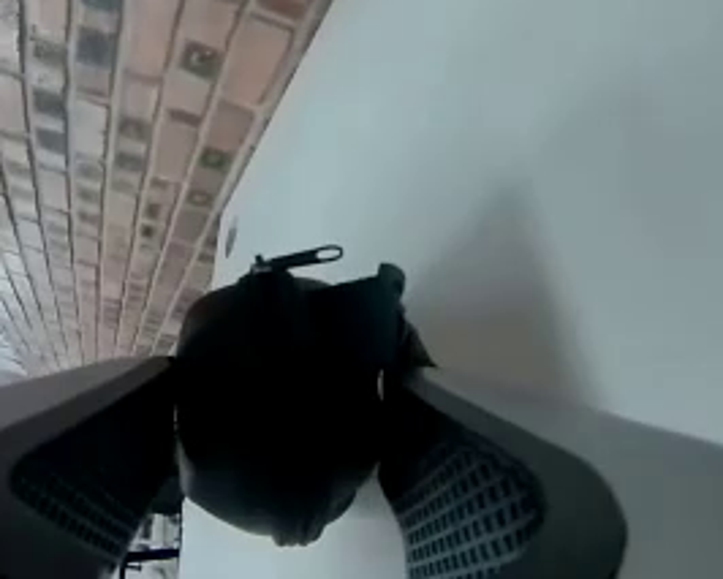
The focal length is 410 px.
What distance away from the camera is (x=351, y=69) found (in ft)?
0.902

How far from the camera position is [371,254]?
22.2cm

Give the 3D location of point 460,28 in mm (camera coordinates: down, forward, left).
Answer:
(-120, 169, -52)

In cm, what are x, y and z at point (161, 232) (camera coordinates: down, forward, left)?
(-9.0, 68.0, 35.7)

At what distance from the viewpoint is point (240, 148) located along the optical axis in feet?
1.659

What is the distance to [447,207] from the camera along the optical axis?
172 mm

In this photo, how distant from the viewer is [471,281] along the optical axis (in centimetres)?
15.7

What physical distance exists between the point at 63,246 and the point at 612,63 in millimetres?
909

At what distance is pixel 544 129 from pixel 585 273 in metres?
0.050

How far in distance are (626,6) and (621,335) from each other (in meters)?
0.095

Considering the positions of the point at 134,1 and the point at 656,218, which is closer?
the point at 656,218

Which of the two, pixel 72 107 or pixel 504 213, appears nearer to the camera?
pixel 504 213

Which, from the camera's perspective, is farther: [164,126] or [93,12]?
[164,126]

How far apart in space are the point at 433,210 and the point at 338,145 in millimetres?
127

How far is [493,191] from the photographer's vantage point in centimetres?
15.0

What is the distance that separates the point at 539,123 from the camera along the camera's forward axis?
13.2 centimetres

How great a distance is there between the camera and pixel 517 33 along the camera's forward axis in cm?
13.9
